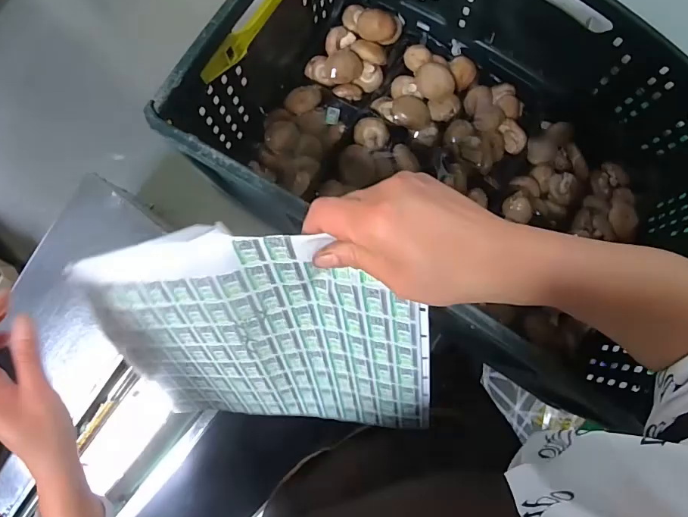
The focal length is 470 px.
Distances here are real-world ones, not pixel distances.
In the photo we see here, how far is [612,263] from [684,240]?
1.027 feet

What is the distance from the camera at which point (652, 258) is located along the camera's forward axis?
0.25 m

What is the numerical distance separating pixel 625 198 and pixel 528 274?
405mm

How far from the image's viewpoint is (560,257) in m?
0.25

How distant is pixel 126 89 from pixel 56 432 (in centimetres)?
56.9

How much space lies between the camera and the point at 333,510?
343mm

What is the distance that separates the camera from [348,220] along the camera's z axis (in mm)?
256

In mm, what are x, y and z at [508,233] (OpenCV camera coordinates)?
(94, -13, 253)

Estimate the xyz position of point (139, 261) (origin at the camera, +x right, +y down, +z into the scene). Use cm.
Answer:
(-13.5, 0.2, 29.0)

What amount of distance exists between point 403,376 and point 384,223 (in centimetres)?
15.7

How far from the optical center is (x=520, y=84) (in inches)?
23.47

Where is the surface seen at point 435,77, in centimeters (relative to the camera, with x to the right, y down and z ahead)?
(13.2, -24.1, 59.5)

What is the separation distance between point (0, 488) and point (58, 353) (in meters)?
0.22

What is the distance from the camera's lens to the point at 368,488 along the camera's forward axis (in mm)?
367

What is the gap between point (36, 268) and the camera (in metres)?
0.45

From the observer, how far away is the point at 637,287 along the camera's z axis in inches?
10.02

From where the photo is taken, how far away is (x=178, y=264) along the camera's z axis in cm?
28.7
